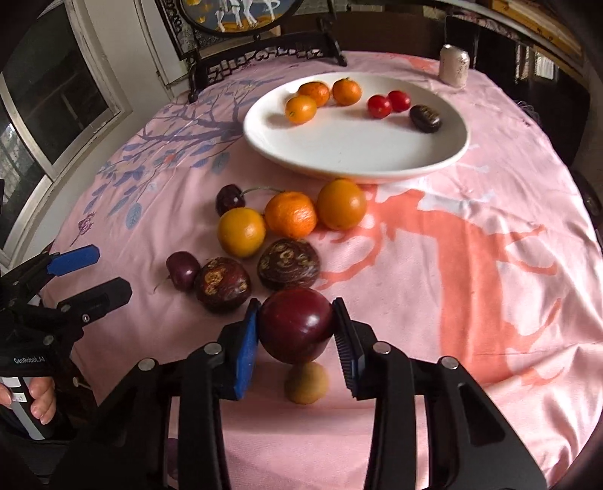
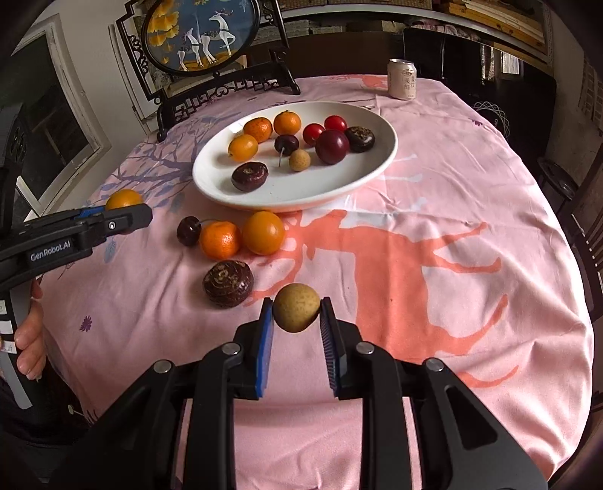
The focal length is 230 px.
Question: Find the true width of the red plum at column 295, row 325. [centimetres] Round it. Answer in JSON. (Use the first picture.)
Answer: {"answer_cm": 4}

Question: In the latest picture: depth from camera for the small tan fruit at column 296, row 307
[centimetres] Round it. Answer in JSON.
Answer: {"answer_cm": 11}

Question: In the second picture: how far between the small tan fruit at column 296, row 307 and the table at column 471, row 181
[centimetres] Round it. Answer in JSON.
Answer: {"answer_cm": 25}

